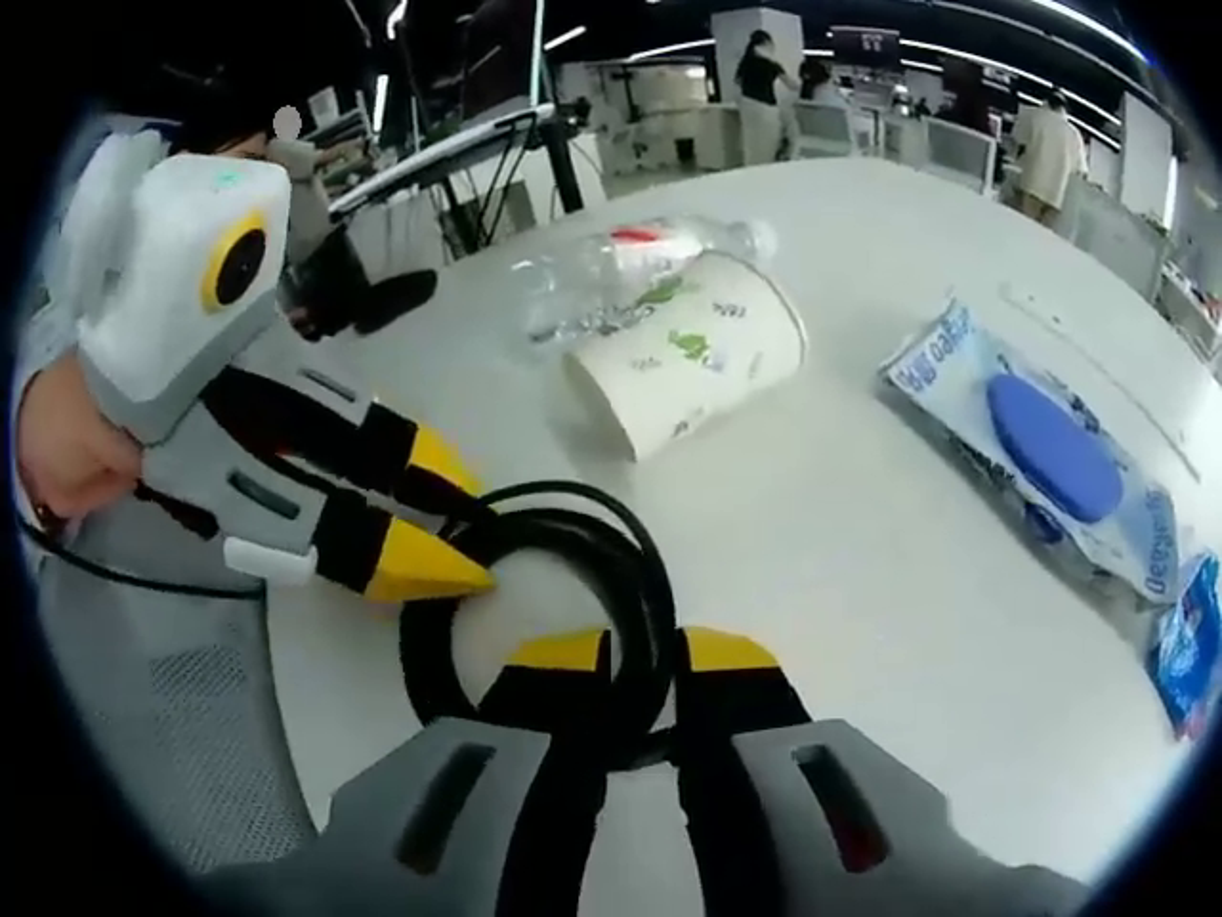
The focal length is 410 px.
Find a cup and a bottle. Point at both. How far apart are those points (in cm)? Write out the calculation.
Cup: pixel (722, 335), depth ≈ 14.0 cm
Bottle: pixel (583, 287), depth ≈ 21.4 cm
Difference in the image plane ≈ 7.8 cm
Depth difference = 21.4 - 14.0 = 7.4 cm
Distance = sqrt(difference in the image plane^2 + depth difference^2) = sqrt(7.8^2 + 7.4^2) = 10.8 cm
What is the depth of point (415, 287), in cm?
34.3
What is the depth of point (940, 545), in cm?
12.1
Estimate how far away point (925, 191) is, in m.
0.453
